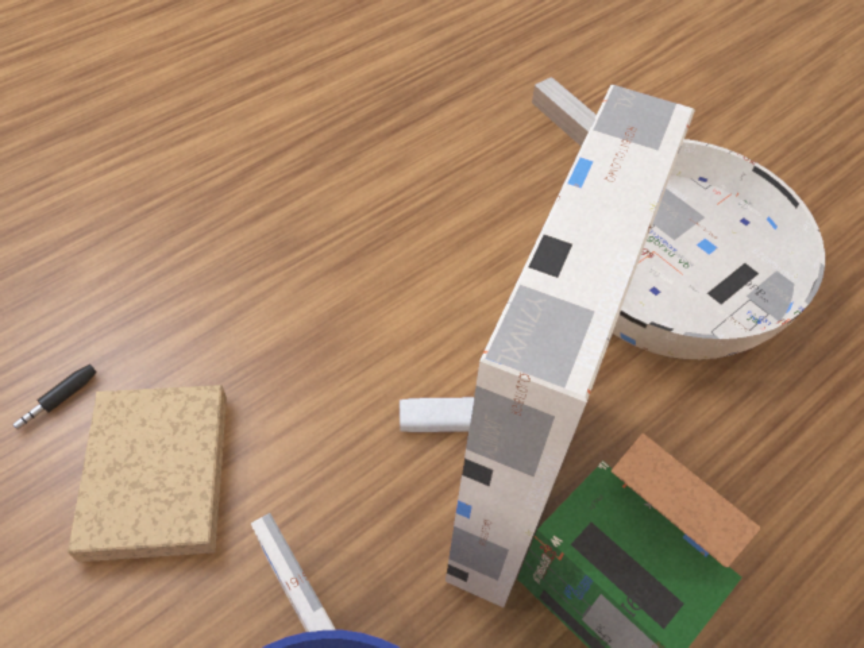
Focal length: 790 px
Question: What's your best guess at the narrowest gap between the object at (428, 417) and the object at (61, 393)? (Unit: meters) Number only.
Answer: 0.140

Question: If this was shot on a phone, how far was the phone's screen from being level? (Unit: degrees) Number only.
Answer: 34

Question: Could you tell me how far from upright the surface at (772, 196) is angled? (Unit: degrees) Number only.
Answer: 8

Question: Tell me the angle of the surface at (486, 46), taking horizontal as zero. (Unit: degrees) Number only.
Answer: 0

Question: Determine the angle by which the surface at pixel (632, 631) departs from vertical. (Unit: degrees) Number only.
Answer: 0

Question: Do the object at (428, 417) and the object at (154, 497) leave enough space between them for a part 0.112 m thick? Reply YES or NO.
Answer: NO.

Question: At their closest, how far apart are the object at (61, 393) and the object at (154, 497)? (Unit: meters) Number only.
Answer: 0.013

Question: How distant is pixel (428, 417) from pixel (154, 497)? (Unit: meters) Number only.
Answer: 0.118

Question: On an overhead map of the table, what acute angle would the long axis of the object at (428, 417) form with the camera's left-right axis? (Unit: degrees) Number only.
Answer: 2

